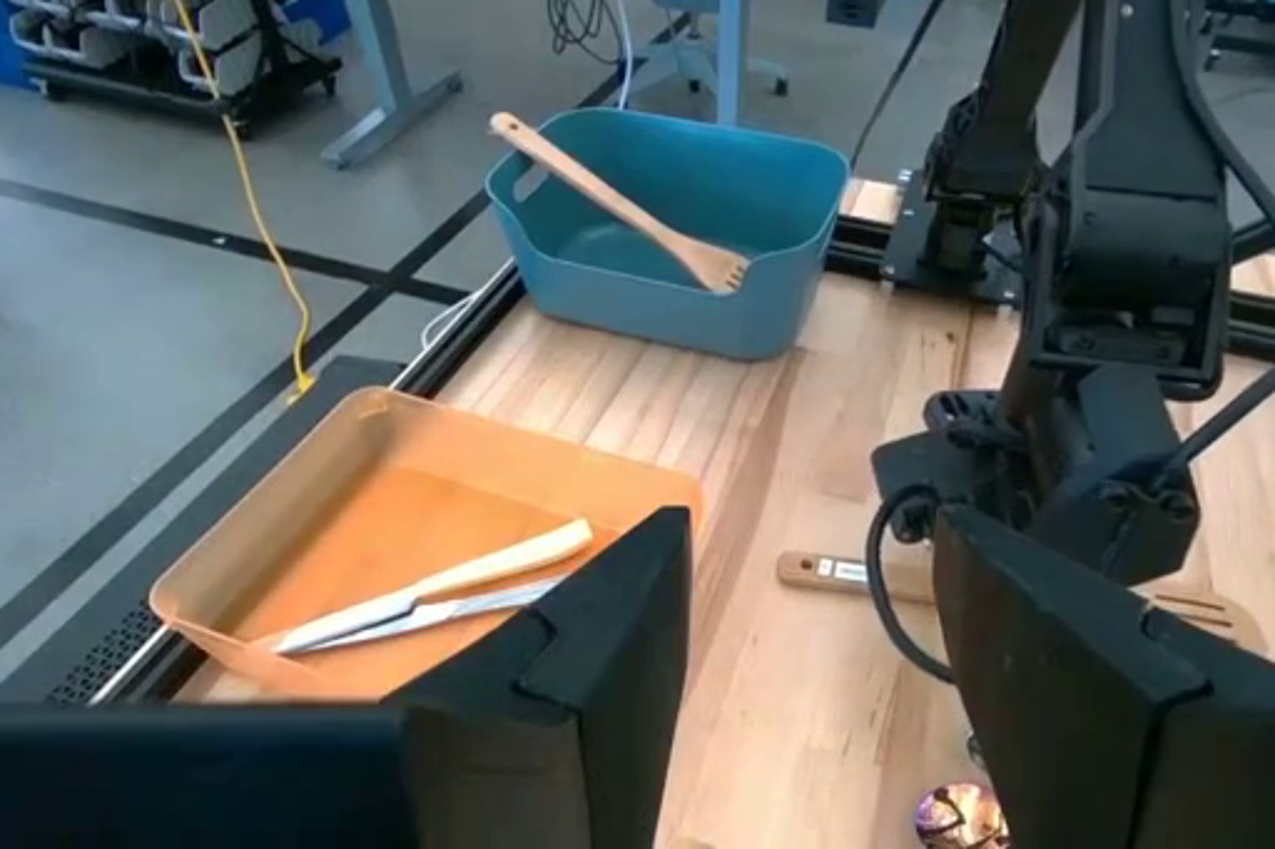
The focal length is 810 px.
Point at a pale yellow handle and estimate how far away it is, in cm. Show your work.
Pixel: (546, 548)
Endpoints: (417, 597), (589, 531)
Size in the image = sqrt((589 - 417)^2 + (597 - 531)^2) = 184 px
True size ≈ 11.0 cm
Depth = focal length * true size / size in the image = 810 * 11.0 / 184 = 48.4 cm
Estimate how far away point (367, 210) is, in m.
2.397
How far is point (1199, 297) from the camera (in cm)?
33.0
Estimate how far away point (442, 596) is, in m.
0.493
